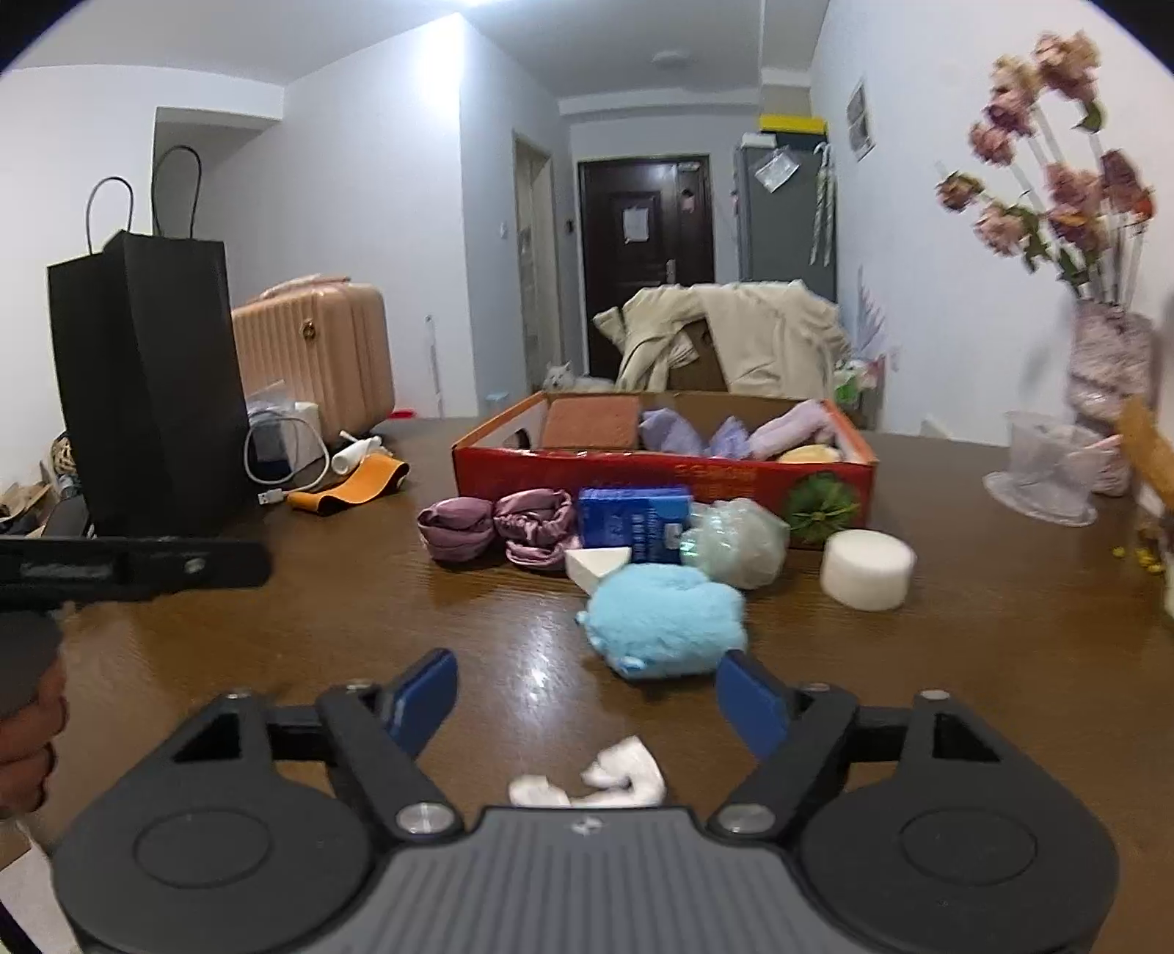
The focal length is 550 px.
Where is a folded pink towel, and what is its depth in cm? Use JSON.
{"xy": [797, 430], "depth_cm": 49.0}
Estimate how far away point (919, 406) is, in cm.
145.4
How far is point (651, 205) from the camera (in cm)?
415.6
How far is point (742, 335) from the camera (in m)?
1.151
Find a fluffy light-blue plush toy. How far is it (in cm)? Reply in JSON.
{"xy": [665, 621], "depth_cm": 27.0}
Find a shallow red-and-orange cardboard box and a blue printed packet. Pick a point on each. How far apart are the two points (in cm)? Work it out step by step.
Shallow red-and-orange cardboard box: at (665, 470), depth ≈ 39.1 cm
Blue printed packet: at (635, 523), depth ≈ 36.4 cm
Gap across the image ≈ 4.5 cm
Depth gap = 39.1 − 36.4 = 2.7 cm
Total distance = √(gap across the image² + depth gap²) = √(4.5² + 2.7²) = 5.2 cm
